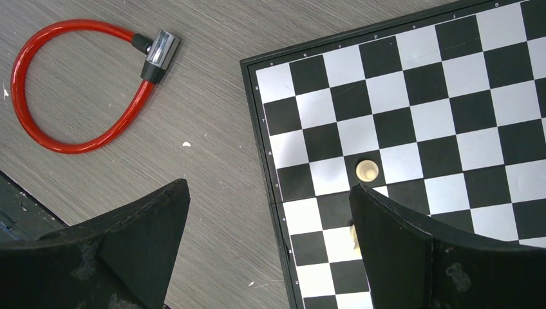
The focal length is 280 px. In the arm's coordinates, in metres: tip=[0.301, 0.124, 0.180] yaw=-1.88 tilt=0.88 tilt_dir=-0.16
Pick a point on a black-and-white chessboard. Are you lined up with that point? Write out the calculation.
Black-and-white chessboard: at (412, 93)
Where the gripper would land if lowered vertically: (297, 169)
Gap right in the picture ≈ 0.113 m
Gap up in the picture ≈ 0.075 m
Picture right, in the arm's axes = (cos(yaw), sin(yaw)) = (cos(-1.88), sin(-1.88)) = (-0.304, -0.953)
Picture up, in the arm's axes = (-sin(yaw), cos(yaw)) = (0.953, -0.304)
Move = gap right × picture right + gap up × picture up = 0.113 × (-0.304, -0.953) + 0.075 × (0.953, -0.304) = (0.037, -0.130) m
Target = tip + move = (0.301, 0.124) + (0.037, -0.130) = (0.338, -0.006) m
Distance to move = √(0.037² + (-0.130)²) = 0.135 m
Lined up (within 0.02 m)? 0.135 ≥ 0.02, so no
